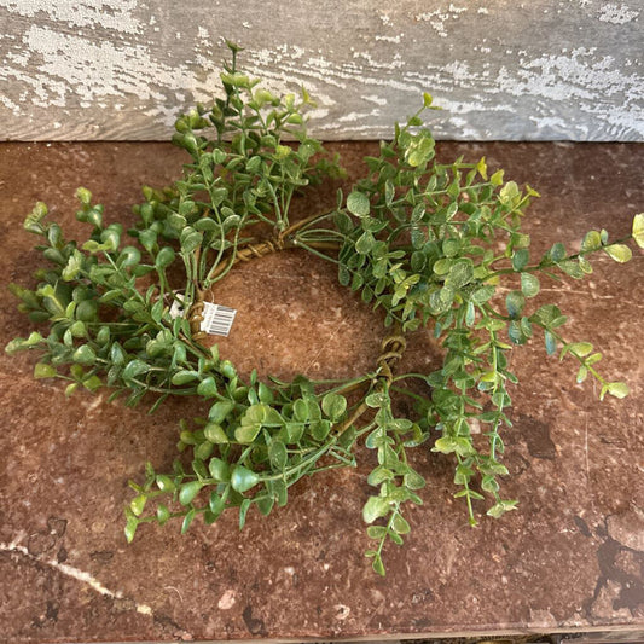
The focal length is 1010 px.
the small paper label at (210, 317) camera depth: 510 mm
